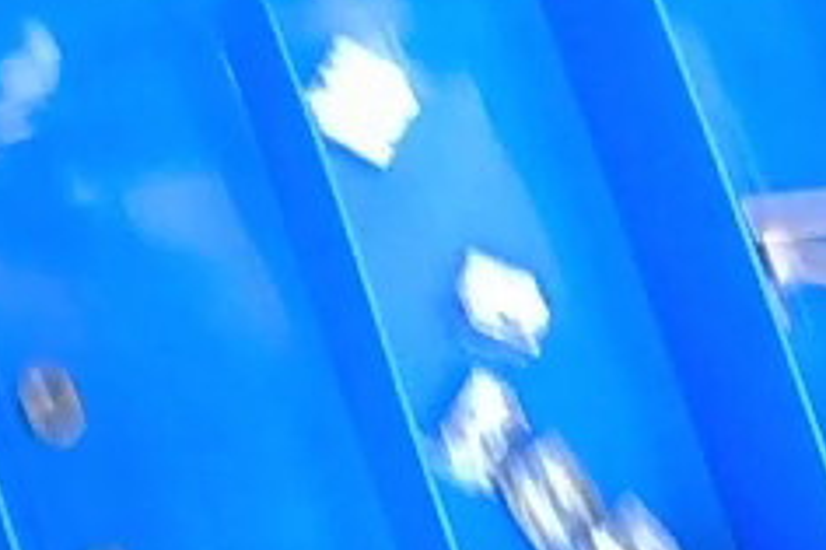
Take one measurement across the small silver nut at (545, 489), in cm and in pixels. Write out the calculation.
True size ≈ 2.7 cm
Opposite edges: (521, 453), (581, 543)
Apparent size = √((581 - 521)² + (543 - 453)²) = 108 px
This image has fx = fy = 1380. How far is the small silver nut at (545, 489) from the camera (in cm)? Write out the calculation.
Depth = focal length × true size / apparent size = 1380 × 2.7 / 108 = 34.5 cm
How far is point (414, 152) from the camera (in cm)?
34.4
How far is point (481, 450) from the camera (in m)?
0.336
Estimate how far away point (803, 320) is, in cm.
34.8
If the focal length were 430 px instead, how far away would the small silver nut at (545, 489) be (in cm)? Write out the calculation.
Depth = focal length × true size / apparent size = 430 × 2.7 / 108 = 10.8 cm
